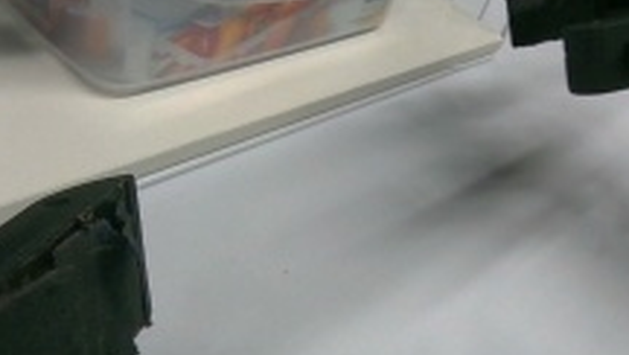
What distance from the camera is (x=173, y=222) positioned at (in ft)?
0.779

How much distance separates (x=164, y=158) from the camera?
247mm

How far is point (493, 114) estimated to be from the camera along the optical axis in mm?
361

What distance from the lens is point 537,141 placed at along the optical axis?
355mm

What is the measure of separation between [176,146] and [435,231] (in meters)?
0.113

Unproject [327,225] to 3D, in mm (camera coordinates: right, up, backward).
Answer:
(6, -19, -257)

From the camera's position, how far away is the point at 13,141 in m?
0.227

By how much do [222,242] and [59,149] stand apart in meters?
0.064

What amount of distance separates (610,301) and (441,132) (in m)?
0.120

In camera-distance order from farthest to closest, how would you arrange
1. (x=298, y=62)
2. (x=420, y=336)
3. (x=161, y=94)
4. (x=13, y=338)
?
(x=298, y=62) → (x=161, y=94) → (x=420, y=336) → (x=13, y=338)

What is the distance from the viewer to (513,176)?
32.1 centimetres

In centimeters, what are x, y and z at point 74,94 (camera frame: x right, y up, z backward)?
(-9.0, 3.1, -25.3)

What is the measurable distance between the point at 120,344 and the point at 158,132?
17.4cm

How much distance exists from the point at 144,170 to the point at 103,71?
0.042 metres

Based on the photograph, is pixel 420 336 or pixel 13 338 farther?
pixel 420 336

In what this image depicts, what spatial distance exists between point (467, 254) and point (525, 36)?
104 millimetres

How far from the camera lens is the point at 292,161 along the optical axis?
0.281 m

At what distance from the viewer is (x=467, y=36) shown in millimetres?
399

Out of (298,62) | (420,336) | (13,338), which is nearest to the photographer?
(13,338)

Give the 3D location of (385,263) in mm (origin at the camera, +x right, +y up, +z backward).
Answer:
(29, -34, -250)

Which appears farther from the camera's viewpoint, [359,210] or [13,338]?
[359,210]

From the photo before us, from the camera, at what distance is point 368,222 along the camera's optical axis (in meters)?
0.265
